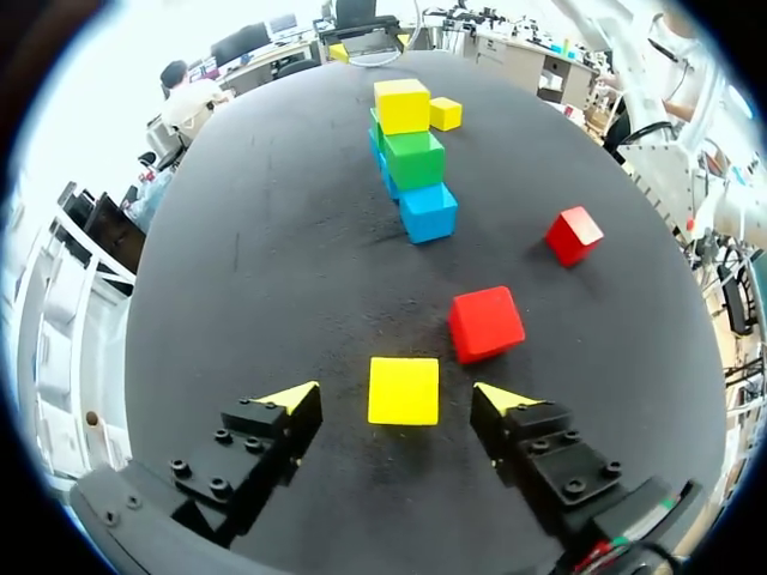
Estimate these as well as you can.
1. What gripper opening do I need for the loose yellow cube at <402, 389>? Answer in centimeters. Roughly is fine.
3 cm.
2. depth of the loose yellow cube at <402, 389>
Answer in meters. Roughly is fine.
0.11 m.
